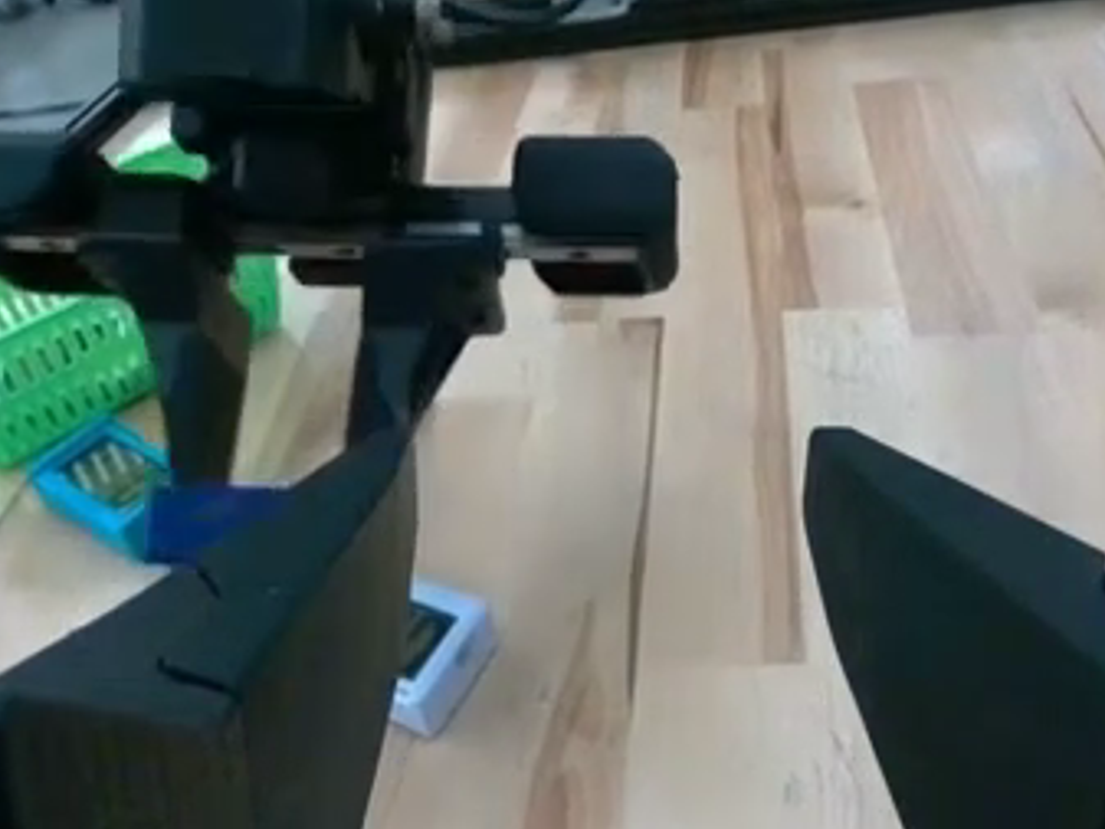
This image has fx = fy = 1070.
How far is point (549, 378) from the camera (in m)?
0.379
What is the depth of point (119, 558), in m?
0.339
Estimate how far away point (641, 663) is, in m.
0.271
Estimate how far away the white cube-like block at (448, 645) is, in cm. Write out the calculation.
Actual span ≈ 3.5 cm
Endpoints: (434, 734), (456, 595)
Apparent span = √((456 - 434)² + (734 - 595)²) = 141 px
Distance from the camera = focal length · actual span / apparent span = 1070 · 3.5 / 141 = 26.6 cm
